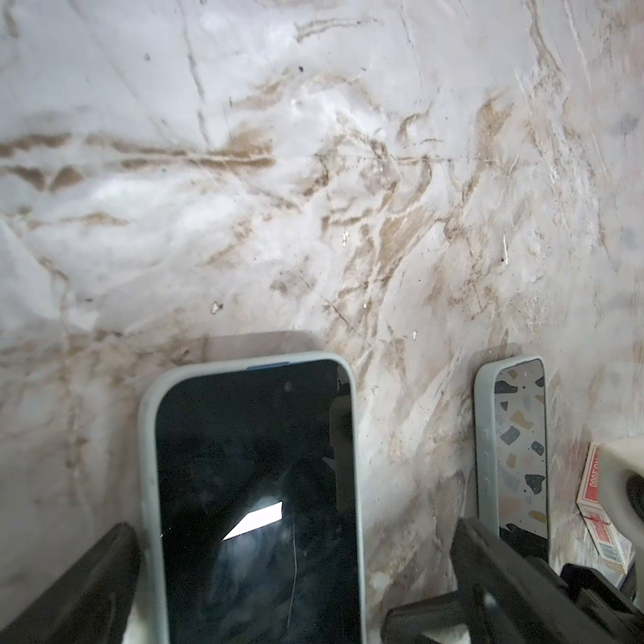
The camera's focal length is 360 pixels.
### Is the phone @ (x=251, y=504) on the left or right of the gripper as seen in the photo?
Left.

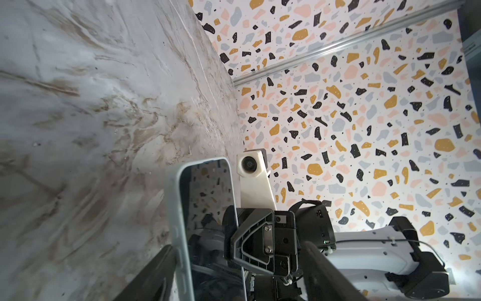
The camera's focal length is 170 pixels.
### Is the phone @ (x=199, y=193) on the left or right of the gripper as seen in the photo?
Left.

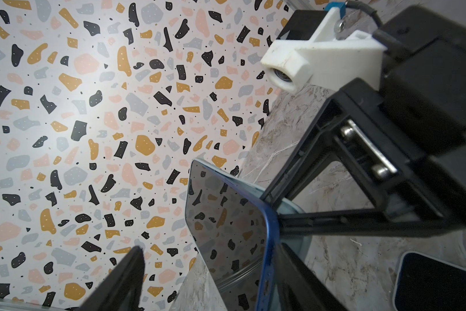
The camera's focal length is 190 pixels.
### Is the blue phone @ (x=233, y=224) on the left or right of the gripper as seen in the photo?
Right.

